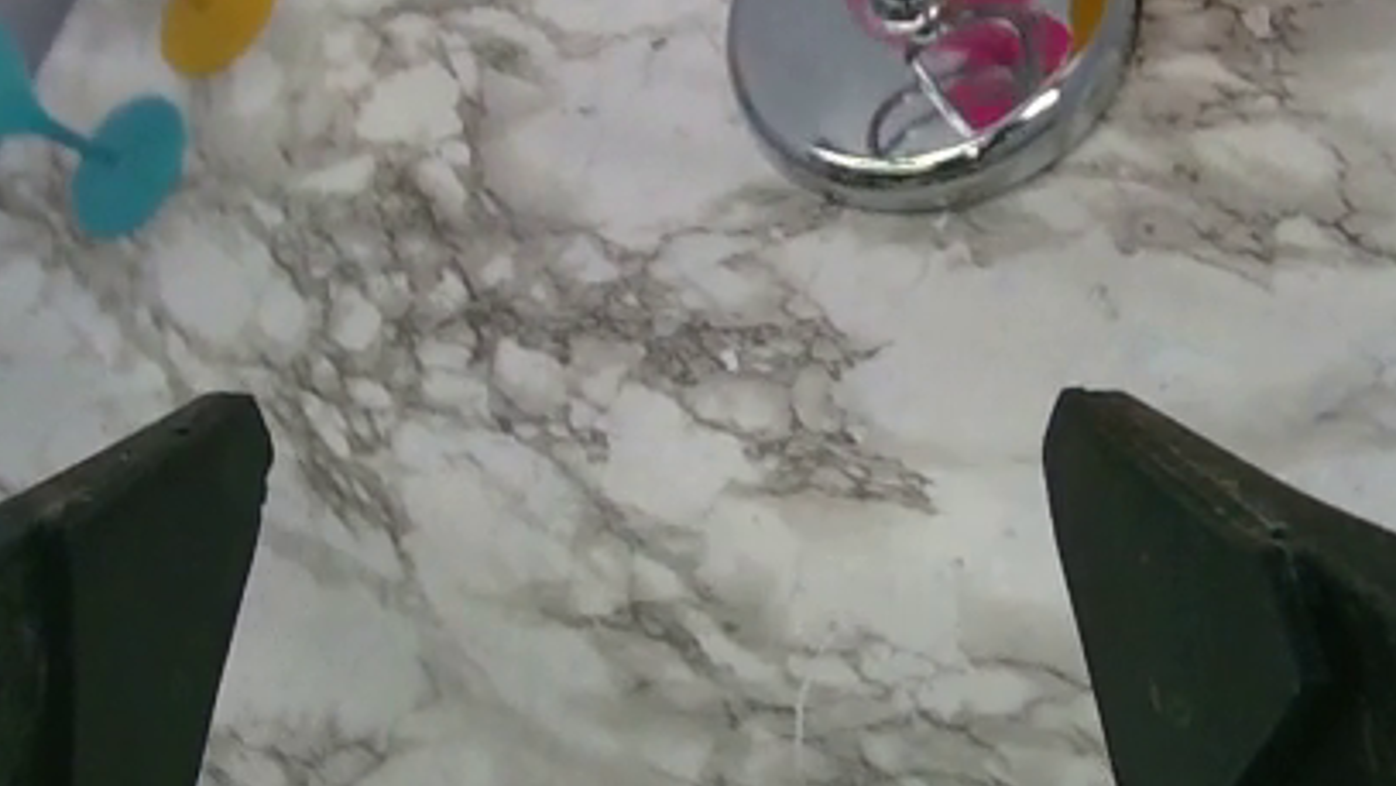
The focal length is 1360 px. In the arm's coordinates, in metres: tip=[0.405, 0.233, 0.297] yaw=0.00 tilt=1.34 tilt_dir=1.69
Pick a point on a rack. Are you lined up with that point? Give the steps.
Rack: at (934, 70)
Going straight down, the gripper lands at: (1131, 687)
Error right in the picture ≈ -0.033 m
Error up in the picture ≈ 0.197 m
Picture right, in the arm's axes = (cos(yaw), sin(yaw)) = (cos(0.00), sin(0.00)) = (1.000, 0.000)
Picture up, in the arm's axes = (-sin(yaw), cos(yaw)) = (0.000, 1.000)
Move = error right × picture right + error up × picture up = -0.033 × (1.000, 0.000) + 0.197 × (0.000, 1.000) = (-0.033, 0.197) m
New position = tip + move = (0.405, 0.233) + (-0.033, 0.197) = (0.372, 0.430) m
Length of the move = √((-0.033)² + 0.197²) = 0.200 m
Lined up (within 0.02 m)? 0.200 ≥ 0.02, so no
